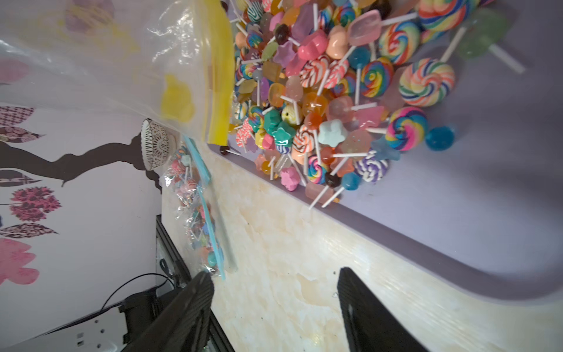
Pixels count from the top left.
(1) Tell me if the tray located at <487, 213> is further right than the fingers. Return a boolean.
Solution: true
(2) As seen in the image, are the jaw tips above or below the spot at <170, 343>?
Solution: above
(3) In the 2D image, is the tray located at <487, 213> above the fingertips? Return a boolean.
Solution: true
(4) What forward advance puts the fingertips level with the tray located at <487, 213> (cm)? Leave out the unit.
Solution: 3.1
